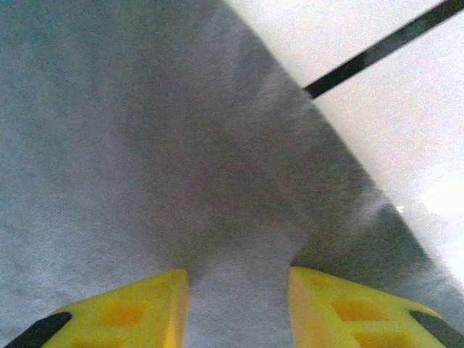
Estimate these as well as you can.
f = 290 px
Operator: To aim straight at the fabric at (163, 148), how far up or down in the tool frame should the gripper travel? Measure in millimeters.
Robot: 41 millimeters up
Operator: The gripper must shift which way to line up with the fabric at (163, 148), left or right?
Robot: left
Operator: What's the camera depth reading for the fabric at (163, 148)? Measure in millimeters.
Robot: 88 millimeters
